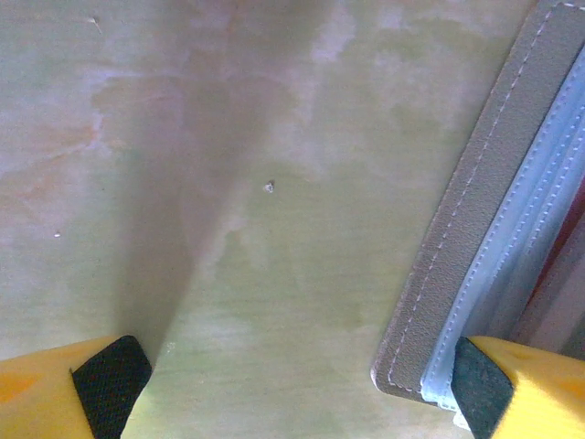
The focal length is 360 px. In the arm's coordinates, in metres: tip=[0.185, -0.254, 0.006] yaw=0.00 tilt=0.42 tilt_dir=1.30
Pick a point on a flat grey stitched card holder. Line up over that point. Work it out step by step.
Flat grey stitched card holder: at (470, 219)
Where the gripper would land: (296, 331)
Gap right in the image: about 0.044 m
Gap up in the image: about 0.030 m
Image right, in the arm's axes = (cos(yaw), sin(yaw)) = (cos(0.00), sin(0.00)) = (1.000, 0.000)
Image up, in the arm's axes = (-sin(yaw), cos(yaw)) = (0.000, 1.000)
Move = gap right * image right + gap up * image up = 0.044 * (1.000, 0.000) + 0.030 * (0.000, 1.000) = (0.044, 0.030) m
Goal = tip + move = (0.185, -0.254) + (0.044, 0.030) = (0.229, -0.224) m
Length of the move = sqrt(0.044^2 + 0.030^2) = 0.053 m
Already lined up (within 0.02 m)? 0.053 >= 0.02, so no
